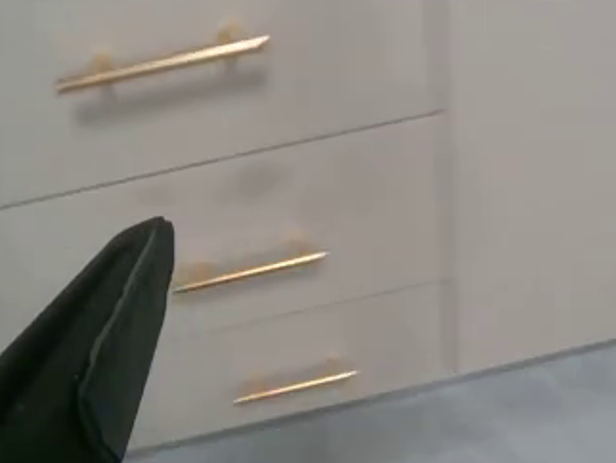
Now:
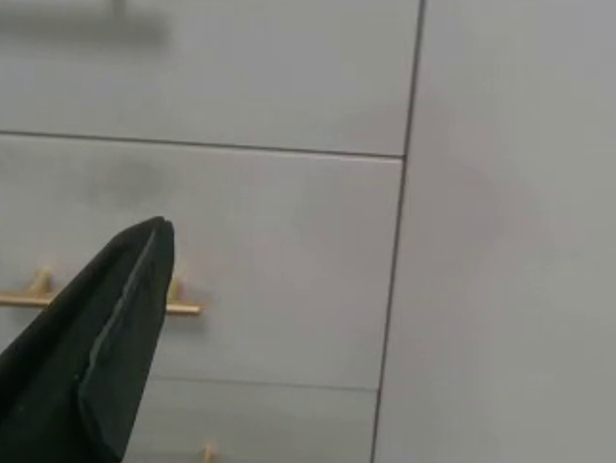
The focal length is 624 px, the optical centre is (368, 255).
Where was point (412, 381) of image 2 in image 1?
[463, 260]
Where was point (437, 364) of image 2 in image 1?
[477, 242]
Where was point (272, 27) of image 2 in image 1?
[332, 54]
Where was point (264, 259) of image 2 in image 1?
[349, 206]
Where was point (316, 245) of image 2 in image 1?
[382, 185]
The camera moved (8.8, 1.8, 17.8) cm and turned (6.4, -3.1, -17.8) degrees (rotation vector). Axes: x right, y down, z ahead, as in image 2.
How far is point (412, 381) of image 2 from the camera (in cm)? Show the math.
In image 1: (463, 260)
Lens distortion: small
Without the rotation = (463, 260) rotated by (-6.4, 3.1, 17.8) degrees = (481, 364)
Parallax in x = 481 - 412 = 69 px
Pixels from centre = 481 - 368 = 113 px
Depth = (focal length * move right - pixels from centre * move ahead) / parallax = (624 * 8.8 - 113 * 17.8) / 69 = (5491.2 - 2011.4) / 69 = 3479.8 / 69 = 50.4 cm
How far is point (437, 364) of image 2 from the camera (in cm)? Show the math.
In image 1: (477, 242)
Lens distortion: small
Without the rotation = (477, 242) rotated by (-6.4, 3.1, 17.8) degrees = (500, 351)
Parallax in x = 500 - 437 = 63 px
Pixels from centre = 500 - 368 = 132 px
Depth = (focal length * move right - pixels from centre * move ahead) / parallax = (624 * 8.8 - 132 * 17.8) / 63 = (5491.2 - 2349.6) / 63 = 3141.6 / 63 = 49.9 cm
